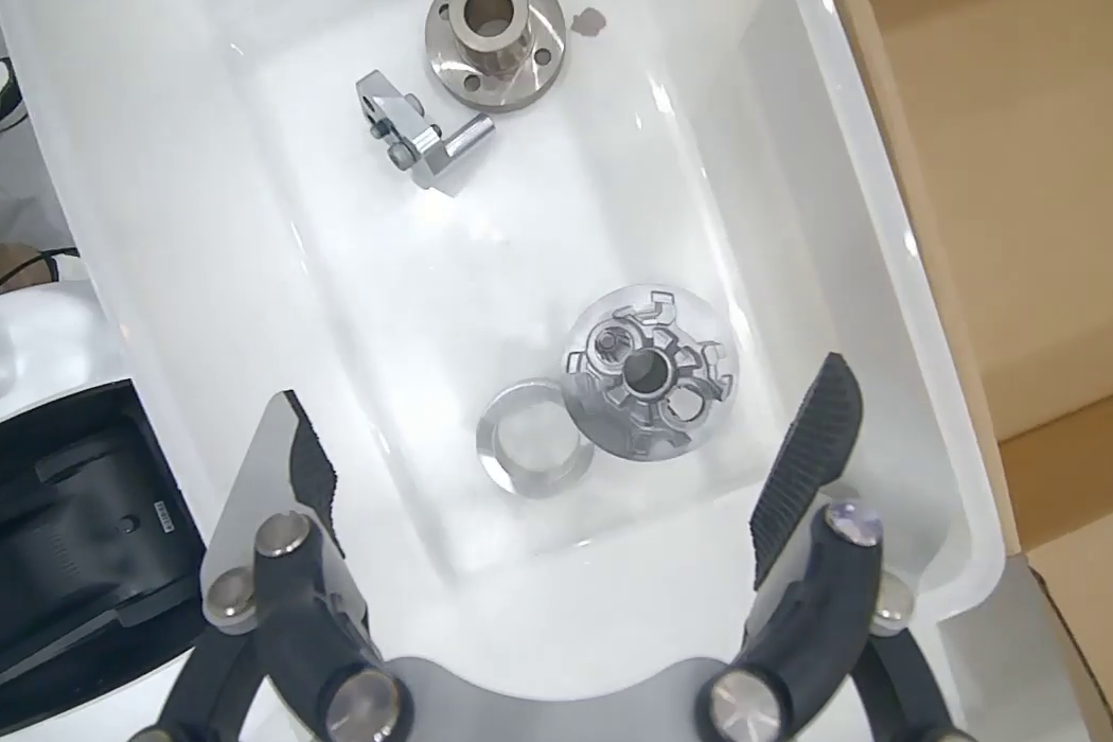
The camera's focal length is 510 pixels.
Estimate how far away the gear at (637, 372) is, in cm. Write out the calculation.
True size ≈ 5.7 cm
Endpoints: (566, 361), (733, 387)
Size in the image = √((733 − 566)² + (387 − 361)²) = 169 px
Distance = focal length × true size ÷ size in the image = 510 × 5.7 ÷ 169 = 17.2 cm
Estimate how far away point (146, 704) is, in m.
0.444
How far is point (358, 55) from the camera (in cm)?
21.2
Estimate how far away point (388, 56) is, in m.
0.213
